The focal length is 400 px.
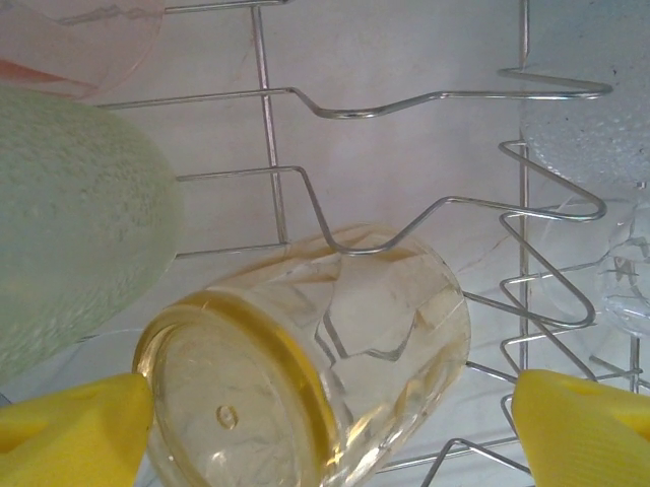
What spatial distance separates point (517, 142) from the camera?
0.20 m

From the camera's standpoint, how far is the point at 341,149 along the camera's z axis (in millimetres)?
184

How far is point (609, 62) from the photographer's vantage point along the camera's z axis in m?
0.19

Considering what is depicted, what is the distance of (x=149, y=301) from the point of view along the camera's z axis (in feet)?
0.61

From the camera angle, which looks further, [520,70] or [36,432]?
[520,70]

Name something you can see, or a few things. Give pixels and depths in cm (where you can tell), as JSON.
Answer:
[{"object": "amber cup", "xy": [305, 375], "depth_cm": 7.8}, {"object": "pink cup", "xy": [81, 41], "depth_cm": 16.1}, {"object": "clear cup", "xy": [589, 101]}, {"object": "yellow-green cup", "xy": [71, 223]}]

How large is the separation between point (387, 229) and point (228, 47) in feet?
0.35

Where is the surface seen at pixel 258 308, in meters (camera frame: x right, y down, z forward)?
(-0.014, 0.014, 0.083)

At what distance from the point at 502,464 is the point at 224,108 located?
9.82 inches

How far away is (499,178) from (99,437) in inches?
7.56

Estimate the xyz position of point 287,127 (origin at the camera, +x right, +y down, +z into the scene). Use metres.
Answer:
(-0.017, -0.052, 0.179)

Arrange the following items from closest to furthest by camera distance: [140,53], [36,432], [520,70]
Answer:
[36,432] < [140,53] < [520,70]

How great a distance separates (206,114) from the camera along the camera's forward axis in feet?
0.57

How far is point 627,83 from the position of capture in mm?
196

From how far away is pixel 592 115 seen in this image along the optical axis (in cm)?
19.8

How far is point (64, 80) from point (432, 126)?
0.16 meters

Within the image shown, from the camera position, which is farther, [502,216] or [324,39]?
[502,216]

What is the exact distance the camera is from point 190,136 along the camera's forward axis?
174 mm
